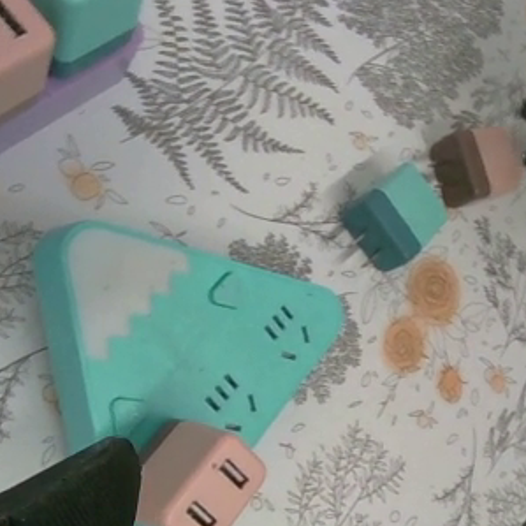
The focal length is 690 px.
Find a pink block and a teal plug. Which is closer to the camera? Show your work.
Pink block: pixel (201, 475), depth ≈ 23.0 cm
Teal plug: pixel (396, 217), depth ≈ 35.9 cm
Depths: 23.0 < 35.9
Answer: pink block
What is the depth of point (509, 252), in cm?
44.2
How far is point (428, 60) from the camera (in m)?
0.424
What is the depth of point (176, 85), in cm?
32.9
